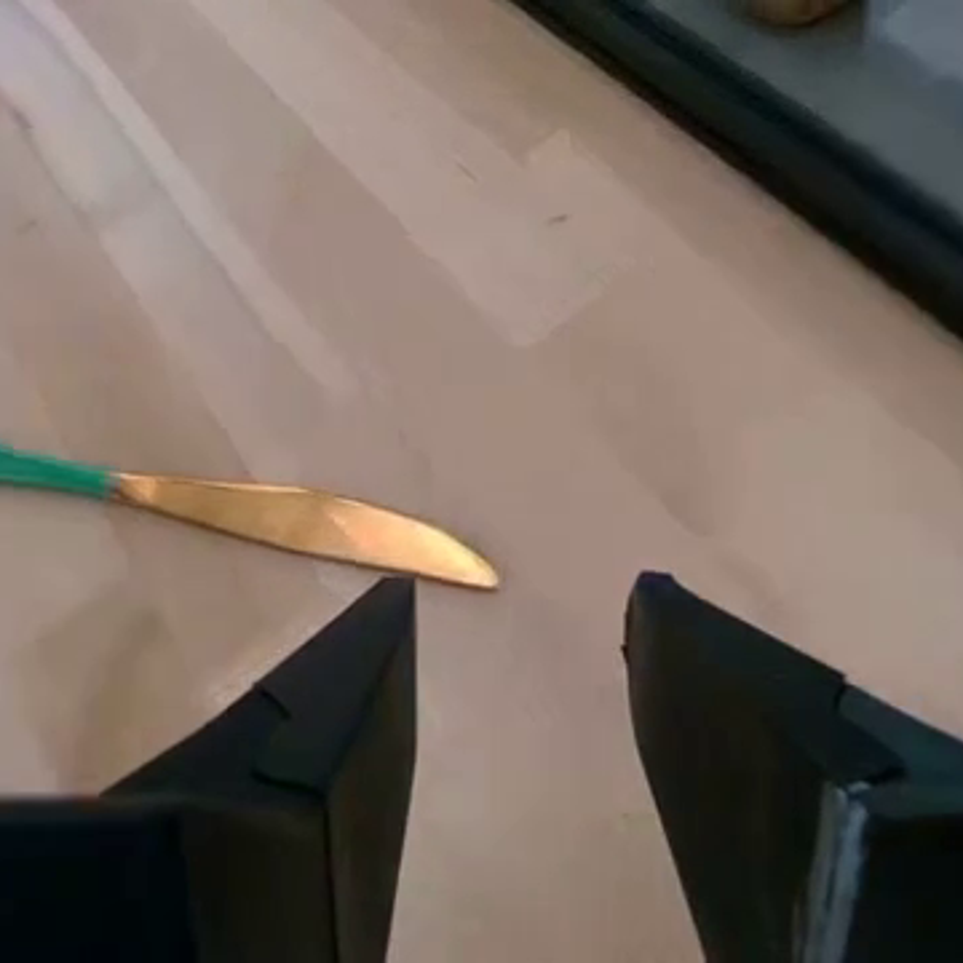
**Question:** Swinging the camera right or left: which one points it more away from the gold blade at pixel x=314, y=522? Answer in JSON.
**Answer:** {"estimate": "right"}

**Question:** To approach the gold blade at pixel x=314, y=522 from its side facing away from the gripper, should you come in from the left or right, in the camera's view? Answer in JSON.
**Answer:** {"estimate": "left"}

